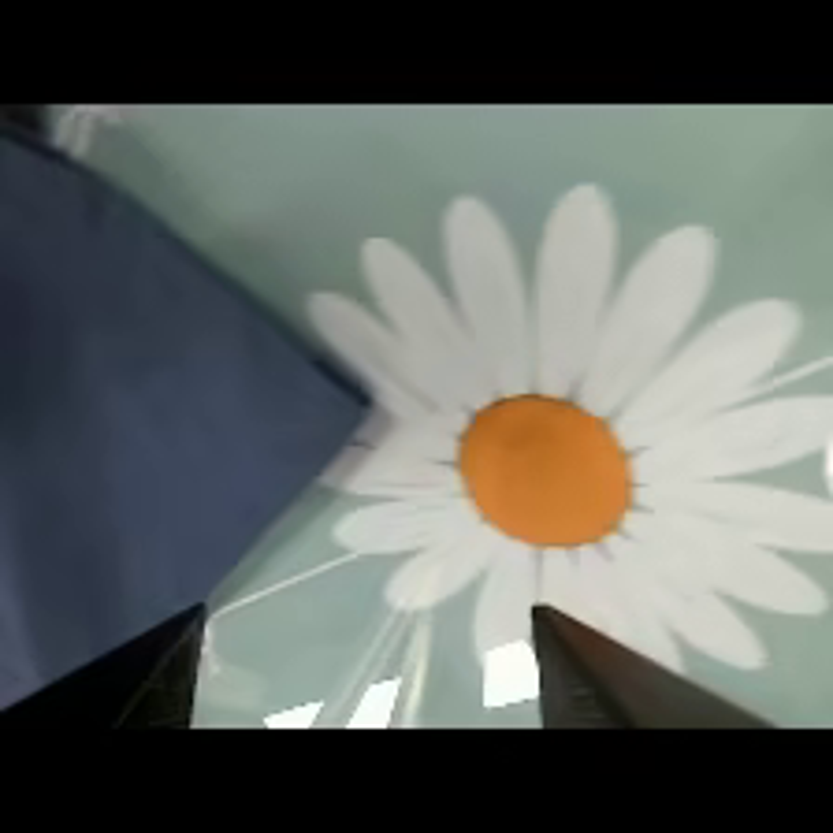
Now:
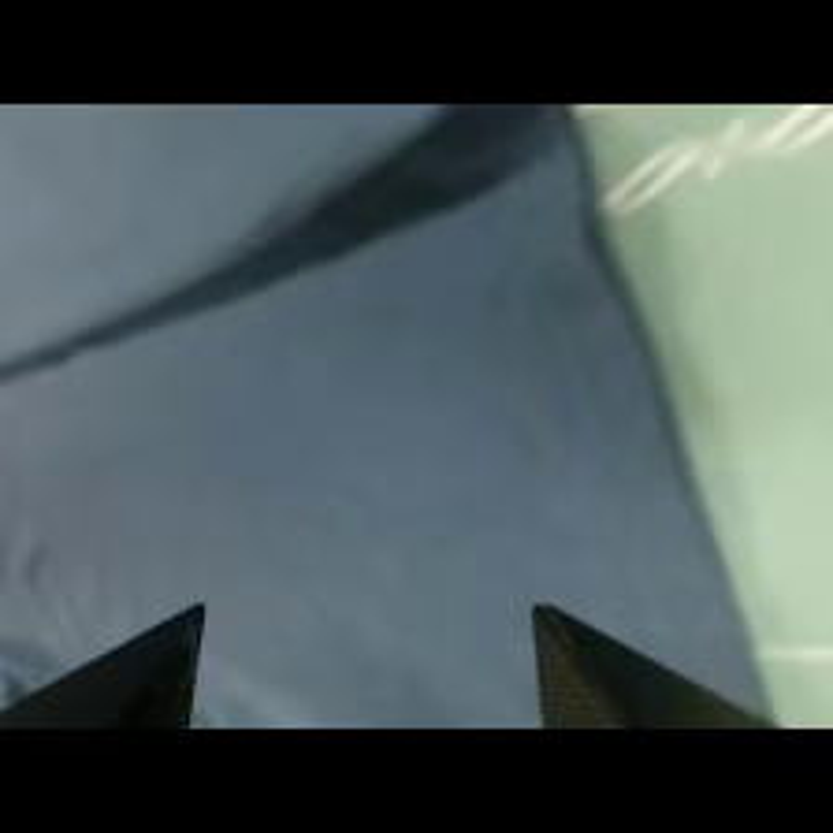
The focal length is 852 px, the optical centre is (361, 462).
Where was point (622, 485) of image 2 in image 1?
[164, 490]
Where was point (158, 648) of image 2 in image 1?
on the gripper
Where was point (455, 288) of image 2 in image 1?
out of view
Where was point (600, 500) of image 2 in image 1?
[157, 507]
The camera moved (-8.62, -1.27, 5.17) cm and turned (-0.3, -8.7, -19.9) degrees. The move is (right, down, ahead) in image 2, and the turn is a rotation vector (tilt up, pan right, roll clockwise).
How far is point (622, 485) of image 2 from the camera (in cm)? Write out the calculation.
Same point in image 1: (164, 490)
Lens distortion: small
With the camera's turn undone = (164, 490) rotated by (0.3, 8.7, 19.9) degrees = (297, 440)
Parallax in x = 297 - 622 = -325 px
Pixels from centre = 297 - 361 = -64 px
Depth = (focal length * move right - pixels from centre * move ahead) / parallax = (852 * (-8.62) - (-64) * 5.17) / (-325) = (-7344.24 - (-330.88)) / (-325) = -7013.36 / (-325) = 21.6 cm
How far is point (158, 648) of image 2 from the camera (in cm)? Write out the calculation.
Same point in image 1: it moves with the camera, so can't triangulate
Depth ≈ 16.5 cm
